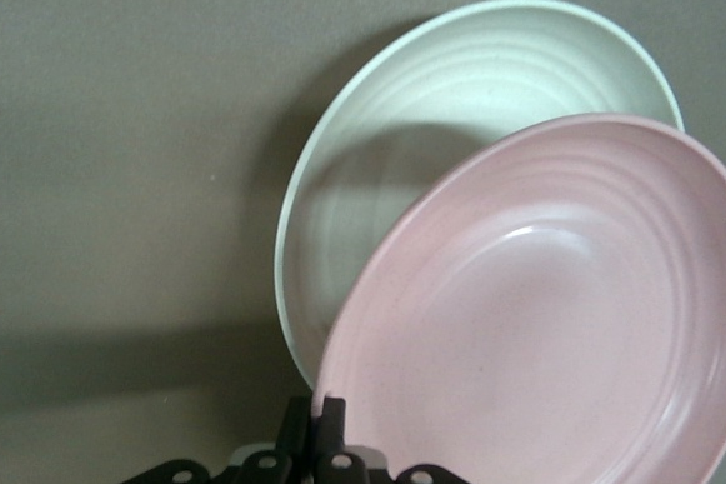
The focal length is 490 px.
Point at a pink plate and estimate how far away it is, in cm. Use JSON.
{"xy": [542, 330], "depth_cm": 17.6}
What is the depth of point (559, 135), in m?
0.140
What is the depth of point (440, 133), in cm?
19.5
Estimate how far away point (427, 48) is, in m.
0.171
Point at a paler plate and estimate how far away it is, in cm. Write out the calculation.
Location: (467, 118)
Opposite edges: (273, 268), (620, 29)
Size in the image = √((620 − 273)² + (268 − 29)²) = 421 px
Actual size ≈ 16.1 cm
Depth = focal length × actual size ÷ size in the image = 490 × 16.1 ÷ 421 = 18.7 cm
